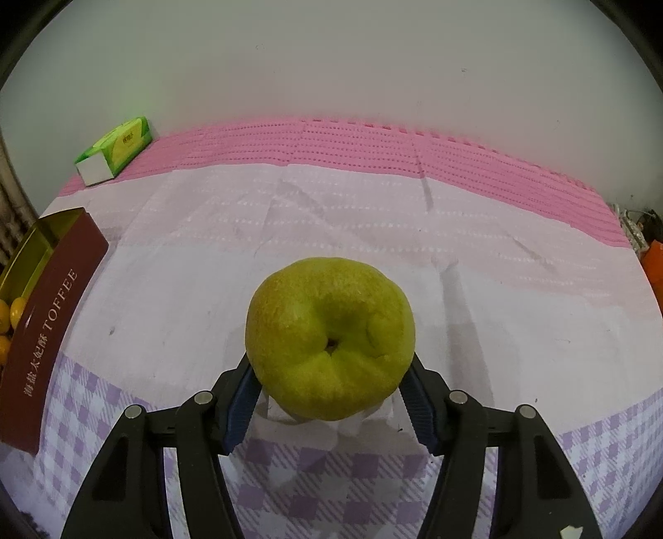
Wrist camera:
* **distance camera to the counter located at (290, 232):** 18.4 cm
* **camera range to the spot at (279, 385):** 7.8 cm
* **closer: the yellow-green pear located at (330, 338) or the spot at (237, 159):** the yellow-green pear located at (330, 338)
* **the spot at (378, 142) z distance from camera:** 28.2 cm
